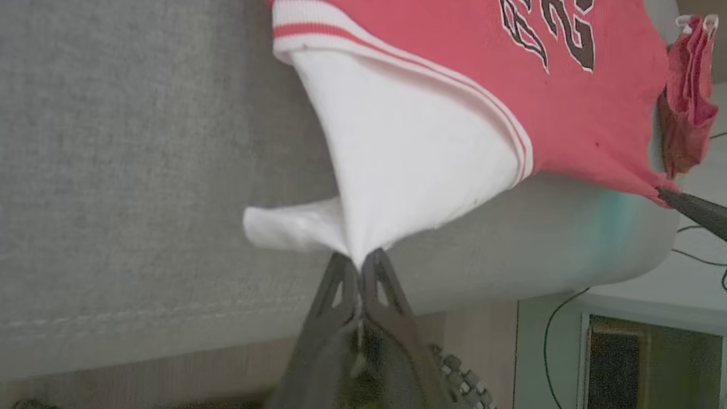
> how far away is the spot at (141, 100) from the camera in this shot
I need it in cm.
12.1 centimeters
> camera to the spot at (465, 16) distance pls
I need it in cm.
21.7 centimeters
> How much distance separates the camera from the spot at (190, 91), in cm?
12.9 centimeters
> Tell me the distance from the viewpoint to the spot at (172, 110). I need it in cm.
12.8 centimeters
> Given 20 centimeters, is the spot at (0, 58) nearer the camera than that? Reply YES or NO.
YES
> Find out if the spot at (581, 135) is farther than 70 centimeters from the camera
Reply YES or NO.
NO
